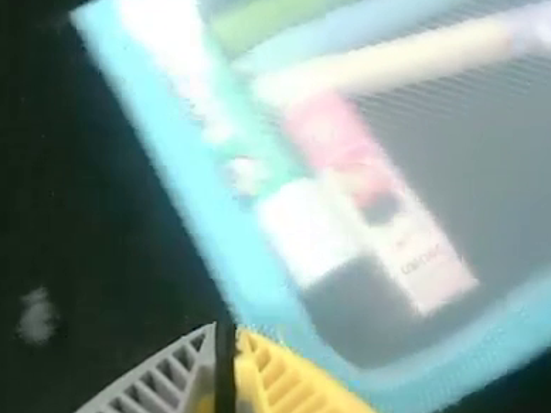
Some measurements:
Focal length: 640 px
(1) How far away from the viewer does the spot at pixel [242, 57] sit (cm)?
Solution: 16.9
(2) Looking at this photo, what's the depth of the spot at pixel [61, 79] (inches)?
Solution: 7.3
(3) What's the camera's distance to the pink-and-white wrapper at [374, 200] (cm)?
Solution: 15.2
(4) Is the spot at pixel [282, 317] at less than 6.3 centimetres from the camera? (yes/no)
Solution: No.
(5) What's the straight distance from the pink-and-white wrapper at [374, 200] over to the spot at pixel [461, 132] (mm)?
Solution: 33
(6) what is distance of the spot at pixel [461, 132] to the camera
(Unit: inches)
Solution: 6.5
